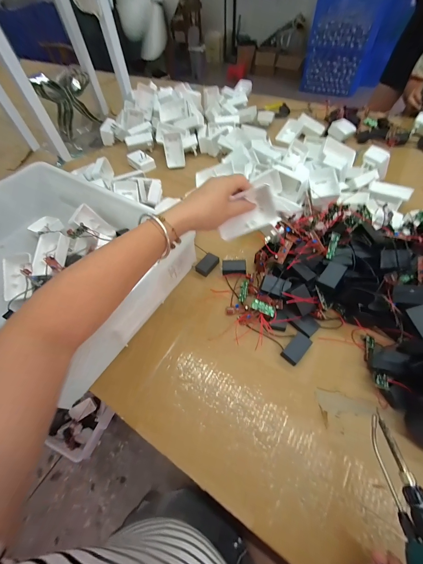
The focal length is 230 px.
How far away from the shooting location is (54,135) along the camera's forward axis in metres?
0.71

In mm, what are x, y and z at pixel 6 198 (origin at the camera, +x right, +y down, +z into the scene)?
(-475, -194, 529)

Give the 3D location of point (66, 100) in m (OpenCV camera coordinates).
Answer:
(-0.525, -0.656, 0.828)

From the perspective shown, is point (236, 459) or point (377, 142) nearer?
point (236, 459)

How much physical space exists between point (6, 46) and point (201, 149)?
1.739 ft

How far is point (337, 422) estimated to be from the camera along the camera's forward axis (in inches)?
12.68

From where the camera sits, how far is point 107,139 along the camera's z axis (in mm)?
812

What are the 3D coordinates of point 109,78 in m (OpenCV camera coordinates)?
(-0.450, -0.894, 1.003)

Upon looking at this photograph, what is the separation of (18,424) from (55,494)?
1110mm

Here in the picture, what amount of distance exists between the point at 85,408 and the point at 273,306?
3.129 feet

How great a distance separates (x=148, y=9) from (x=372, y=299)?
48.18 inches

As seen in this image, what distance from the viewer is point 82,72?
0.84 metres

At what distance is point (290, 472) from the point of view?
0.969 ft

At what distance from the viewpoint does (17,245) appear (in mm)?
566

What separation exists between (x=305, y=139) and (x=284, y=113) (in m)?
0.34

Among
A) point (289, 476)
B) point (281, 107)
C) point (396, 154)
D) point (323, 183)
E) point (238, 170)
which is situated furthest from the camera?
point (281, 107)

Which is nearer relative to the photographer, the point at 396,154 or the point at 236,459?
the point at 236,459

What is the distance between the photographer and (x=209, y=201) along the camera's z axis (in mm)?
288

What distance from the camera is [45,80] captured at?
0.77 metres

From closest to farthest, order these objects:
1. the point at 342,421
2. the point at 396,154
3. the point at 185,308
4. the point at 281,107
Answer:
the point at 342,421
the point at 185,308
the point at 396,154
the point at 281,107

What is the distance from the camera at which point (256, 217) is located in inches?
13.84

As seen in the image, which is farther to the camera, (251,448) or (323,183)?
(323,183)

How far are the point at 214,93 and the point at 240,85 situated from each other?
236mm
